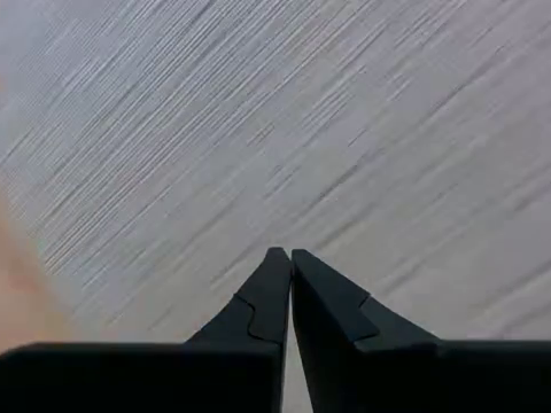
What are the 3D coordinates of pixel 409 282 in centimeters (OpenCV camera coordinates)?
(5.1, 2.9, 14.3)

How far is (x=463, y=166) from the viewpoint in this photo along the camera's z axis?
0.446ft

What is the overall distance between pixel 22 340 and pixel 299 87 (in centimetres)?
21.3

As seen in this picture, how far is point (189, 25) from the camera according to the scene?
0.17 metres

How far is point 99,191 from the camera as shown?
0.19 m

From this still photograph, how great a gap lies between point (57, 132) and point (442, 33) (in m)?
0.19

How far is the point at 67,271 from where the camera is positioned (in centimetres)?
20.2

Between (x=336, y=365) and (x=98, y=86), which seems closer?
(x=336, y=365)

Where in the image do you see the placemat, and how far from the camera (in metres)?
(358, 137), 0.148 metres

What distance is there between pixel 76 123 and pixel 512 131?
202mm

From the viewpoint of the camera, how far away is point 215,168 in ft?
0.56

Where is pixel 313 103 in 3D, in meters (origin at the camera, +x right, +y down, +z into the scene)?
(0.016, -0.042, 0.154)

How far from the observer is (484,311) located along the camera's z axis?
0.441ft

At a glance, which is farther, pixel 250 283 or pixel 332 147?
pixel 332 147

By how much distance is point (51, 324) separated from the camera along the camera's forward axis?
8.12 inches

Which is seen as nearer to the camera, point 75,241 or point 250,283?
point 250,283

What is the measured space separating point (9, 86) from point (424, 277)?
245mm

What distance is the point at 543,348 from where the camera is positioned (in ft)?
0.12
